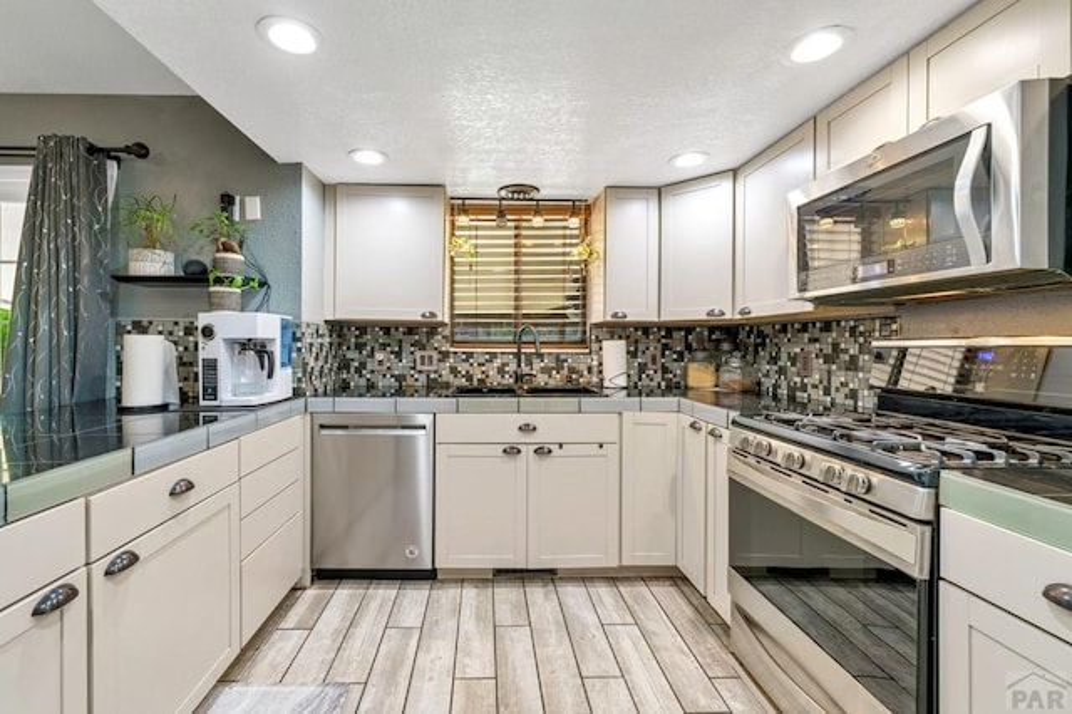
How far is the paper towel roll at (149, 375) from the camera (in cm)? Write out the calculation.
Opposite edges: (149, 334), (149, 408)
Actual size ≈ 28.7 cm
Apparent size = 408 − 334 = 74 px
Focal length ≈ 530 px
Depth = focal length × actual size ÷ apparent size = 530 × 28.7 ÷ 74 = 205.6 cm
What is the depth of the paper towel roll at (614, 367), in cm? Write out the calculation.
Opposite edges: (614, 339), (614, 388)
Actual size ≈ 29.5 cm
Apparent size = 388 − 339 = 49 px
Depth = focal length × actual size ÷ apparent size = 530 × 29.5 ÷ 49 = 319.1 cm
